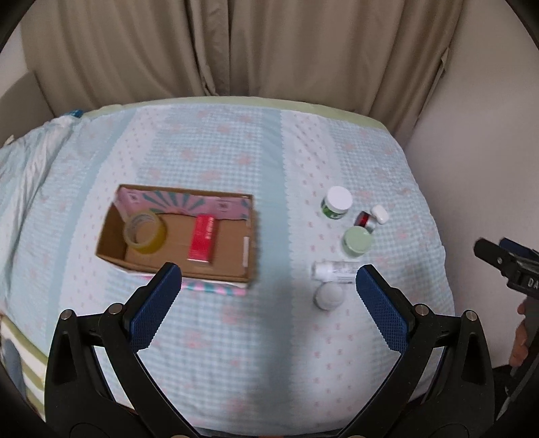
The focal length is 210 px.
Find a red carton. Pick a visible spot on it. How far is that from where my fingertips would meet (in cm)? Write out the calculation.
Where the fingertips would meet: pixel (269, 261), depth ≈ 13.1 cm
Red carton: pixel (201, 241), depth ≈ 40.2 cm
Ahead = object depth - fingertip depth = 40.2 - 13.1 = 27.1 cm
Right of the fingertips ≈ -13.8 cm
Down from the fingertips ≈ 3.5 cm
Straight-line distance = sqrt(ahead^2 + right^2 + down^2) = sqrt(27.1^2 + (-13.8)^2 + 3.5^2) = 30.6 cm
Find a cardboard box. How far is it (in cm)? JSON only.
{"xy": [111, 232], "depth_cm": 34.7}
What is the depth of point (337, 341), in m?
0.336
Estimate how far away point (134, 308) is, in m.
0.065
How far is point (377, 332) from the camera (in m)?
0.343
